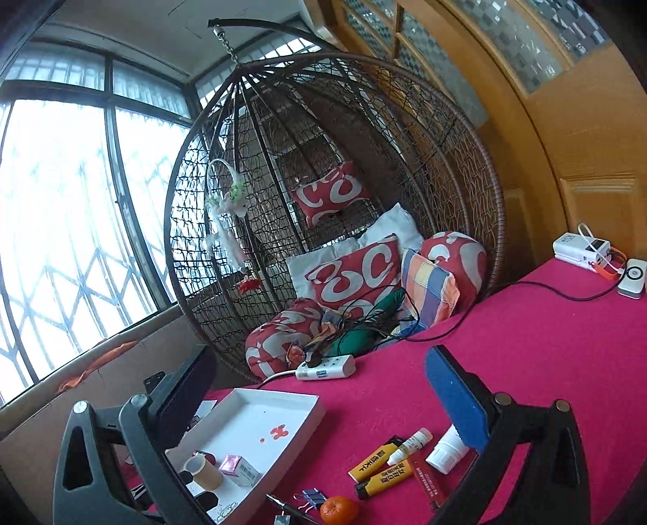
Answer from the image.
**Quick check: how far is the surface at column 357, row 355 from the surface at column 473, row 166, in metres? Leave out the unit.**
0.576

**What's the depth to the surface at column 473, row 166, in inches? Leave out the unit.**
20.5

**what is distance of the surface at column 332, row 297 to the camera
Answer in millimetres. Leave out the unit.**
920

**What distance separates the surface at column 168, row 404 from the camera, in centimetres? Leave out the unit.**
6.3

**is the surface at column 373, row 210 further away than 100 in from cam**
no

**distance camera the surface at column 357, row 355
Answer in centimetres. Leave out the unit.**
58.1

